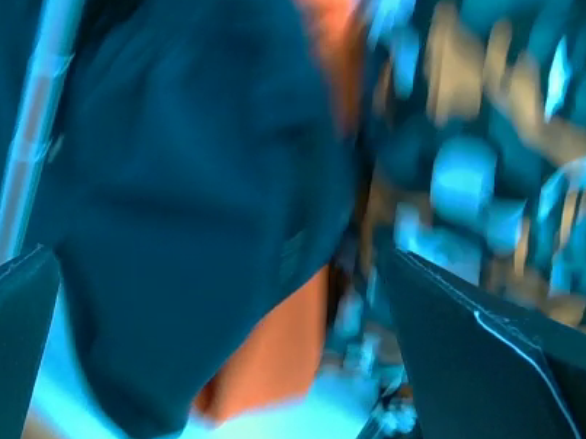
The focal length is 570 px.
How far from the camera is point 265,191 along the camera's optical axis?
35.2 centimetres

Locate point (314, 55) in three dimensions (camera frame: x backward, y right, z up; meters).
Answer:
(-0.332, 0.012, 0.096)

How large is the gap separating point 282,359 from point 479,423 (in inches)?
15.42

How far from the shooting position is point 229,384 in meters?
0.463

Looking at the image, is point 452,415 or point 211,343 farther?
point 211,343

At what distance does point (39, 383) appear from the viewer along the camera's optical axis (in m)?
0.508

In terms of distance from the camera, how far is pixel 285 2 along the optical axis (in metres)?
0.327

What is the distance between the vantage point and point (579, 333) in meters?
0.095

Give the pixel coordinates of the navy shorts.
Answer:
(185, 201)

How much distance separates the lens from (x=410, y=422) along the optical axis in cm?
64.6

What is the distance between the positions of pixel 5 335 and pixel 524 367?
0.094 meters

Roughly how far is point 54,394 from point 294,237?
0.991ft

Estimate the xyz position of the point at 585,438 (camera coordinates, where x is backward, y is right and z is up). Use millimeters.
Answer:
(-74, 35, -26)

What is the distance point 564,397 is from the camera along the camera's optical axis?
0.077 meters

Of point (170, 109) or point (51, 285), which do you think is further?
point (170, 109)

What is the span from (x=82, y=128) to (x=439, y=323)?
13.58 inches

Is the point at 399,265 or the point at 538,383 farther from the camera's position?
the point at 399,265

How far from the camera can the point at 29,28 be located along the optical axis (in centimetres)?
40.8
